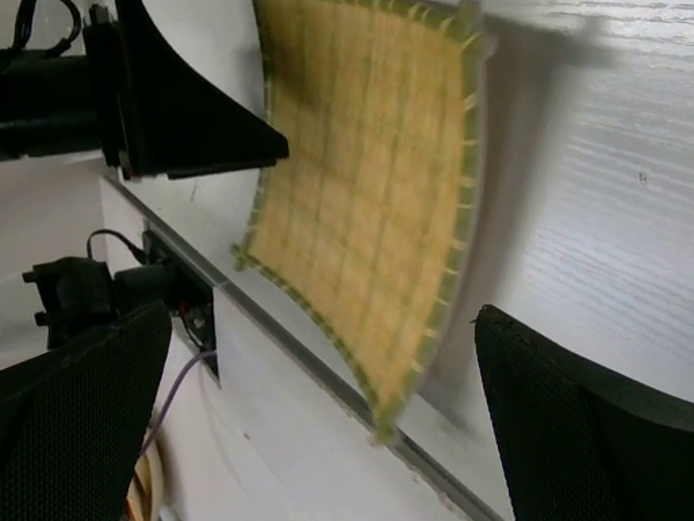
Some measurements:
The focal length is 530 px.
Question: Compare the depth of point (x=144, y=344) and point (x=535, y=129). Which is farther? Return JSON.
Answer: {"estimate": "point (x=535, y=129)"}

Question: Point (x=206, y=89) nearer to the lens than point (x=622, y=60)? Return JSON.
Answer: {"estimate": false}

Question: Estimate how far from the lens point (x=559, y=94) is. Report lengths in cm. Return JSON.
Answer: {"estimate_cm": 21.0}

Question: Depth check: which is nearer the camera, point (x=437, y=336) or point (x=265, y=95)? Return JSON.
Answer: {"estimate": "point (x=437, y=336)"}

Question: How far apart are point (x=437, y=336) and point (x=144, y=344) in real space, point to point, in cm? Return JSON.
Answer: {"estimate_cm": 16.2}

Question: What's the length of the vector from point (x=535, y=129) to point (x=265, y=95), in cm? Return JSON.
Answer: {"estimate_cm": 21.2}

Question: how far between point (x=559, y=94) and point (x=622, y=60)
Report lengths in cm. Return JSON.
Answer: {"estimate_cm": 2.7}

